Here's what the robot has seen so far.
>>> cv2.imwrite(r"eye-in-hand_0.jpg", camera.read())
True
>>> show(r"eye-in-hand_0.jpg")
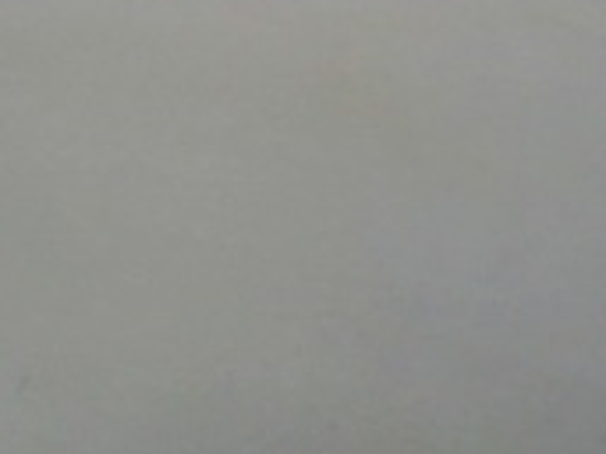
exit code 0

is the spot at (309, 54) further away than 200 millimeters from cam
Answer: Yes.
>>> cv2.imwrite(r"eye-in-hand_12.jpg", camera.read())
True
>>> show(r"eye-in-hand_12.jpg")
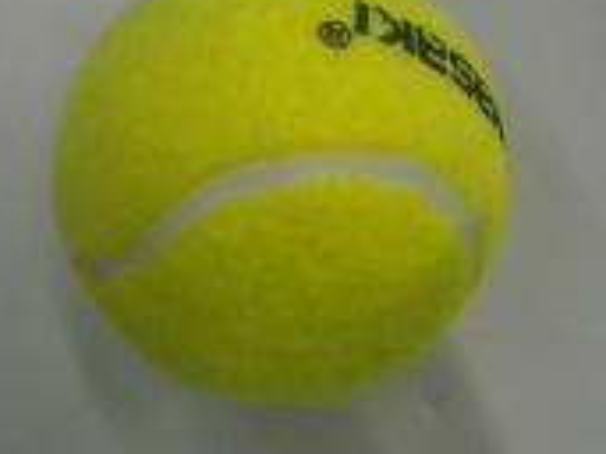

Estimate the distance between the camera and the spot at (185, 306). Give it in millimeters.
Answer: ~95 millimeters.
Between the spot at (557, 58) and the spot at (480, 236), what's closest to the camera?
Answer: The spot at (480, 236).
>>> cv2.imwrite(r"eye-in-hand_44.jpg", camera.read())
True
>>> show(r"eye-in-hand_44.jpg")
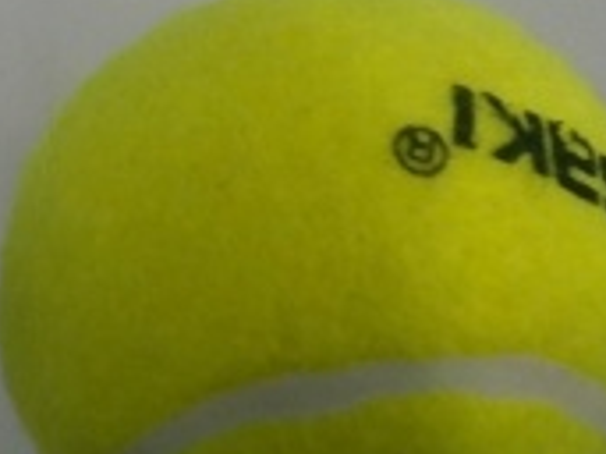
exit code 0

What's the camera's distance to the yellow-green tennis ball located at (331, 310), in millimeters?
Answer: ~55 millimeters.
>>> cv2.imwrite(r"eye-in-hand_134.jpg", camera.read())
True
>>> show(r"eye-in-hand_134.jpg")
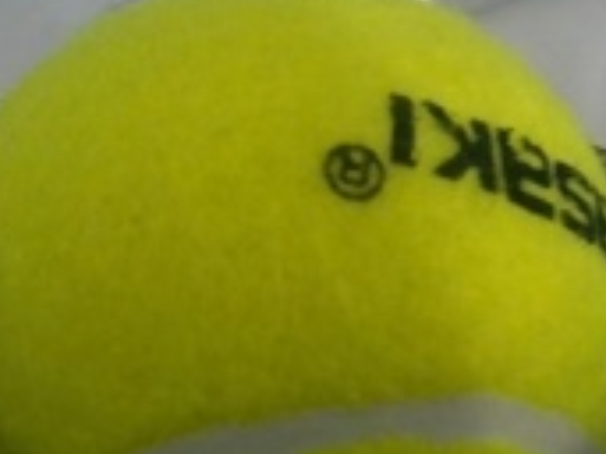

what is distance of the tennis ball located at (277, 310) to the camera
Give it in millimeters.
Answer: ~58 millimeters.
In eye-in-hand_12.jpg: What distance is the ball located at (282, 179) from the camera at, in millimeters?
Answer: ~88 millimeters.
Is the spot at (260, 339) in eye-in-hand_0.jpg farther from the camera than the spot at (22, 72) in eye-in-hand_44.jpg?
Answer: Yes.
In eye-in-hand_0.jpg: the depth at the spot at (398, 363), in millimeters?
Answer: ~201 millimeters.
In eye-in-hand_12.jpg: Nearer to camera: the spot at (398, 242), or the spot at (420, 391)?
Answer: The spot at (398, 242).
